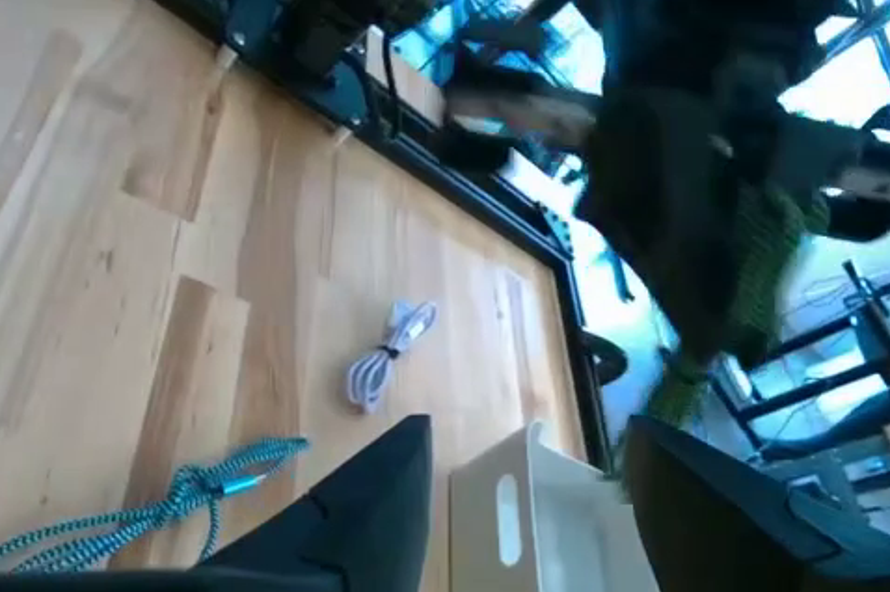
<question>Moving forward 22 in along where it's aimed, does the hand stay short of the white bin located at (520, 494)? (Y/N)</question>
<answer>N.</answer>
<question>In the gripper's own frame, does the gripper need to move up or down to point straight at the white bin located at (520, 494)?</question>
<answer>Down.</answer>
